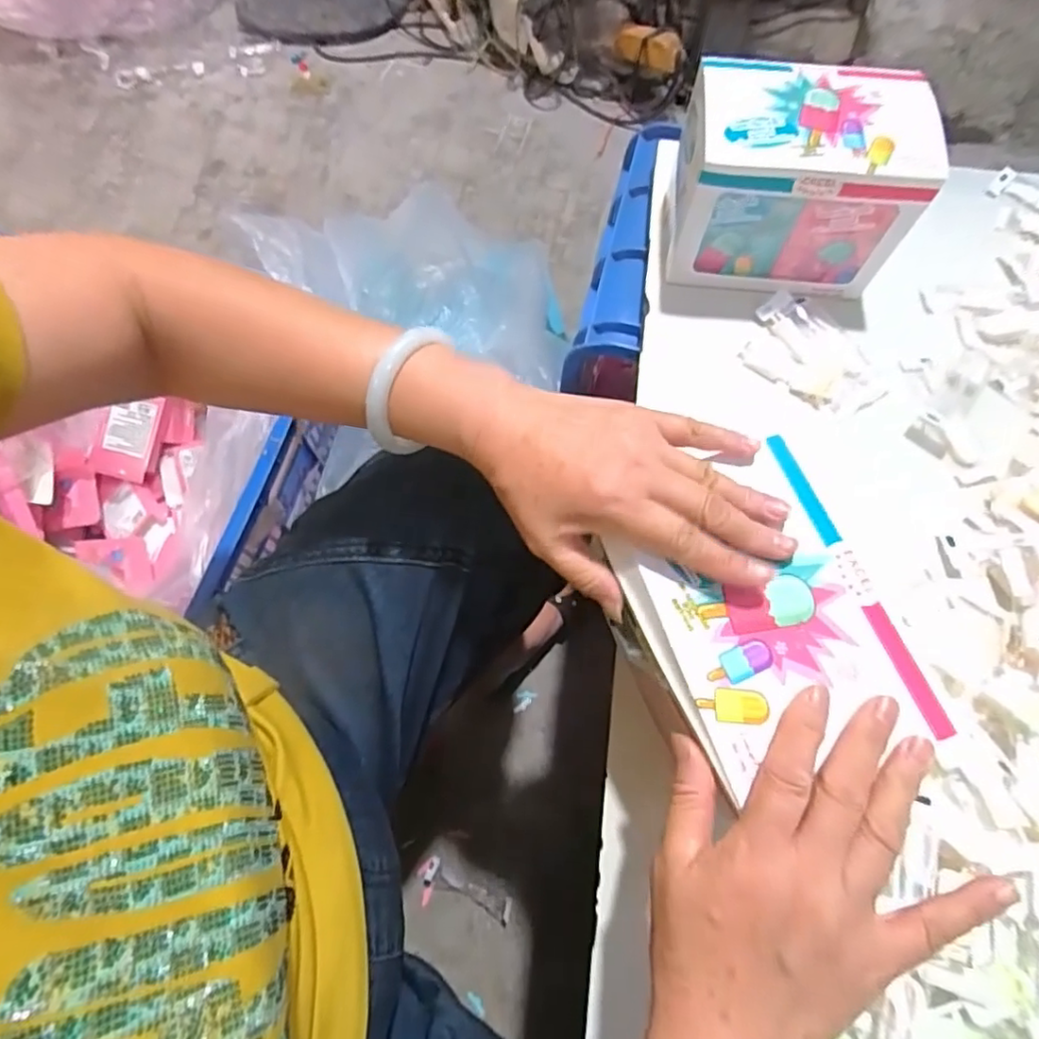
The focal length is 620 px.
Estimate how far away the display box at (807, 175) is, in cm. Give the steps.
Edge pixels: (676, 175), (947, 175)
Real span ~ 22.6 cm
Apparent span = 947 - 676 = 271 px
Depth = focal length * real span / apparent span = 620 * 22.6 / 271 = 51.7 cm
